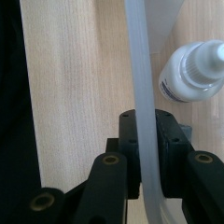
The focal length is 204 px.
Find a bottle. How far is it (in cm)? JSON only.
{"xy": [195, 71], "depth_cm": 8.6}
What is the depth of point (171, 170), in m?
0.08
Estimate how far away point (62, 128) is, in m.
0.16
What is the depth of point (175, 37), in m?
0.15
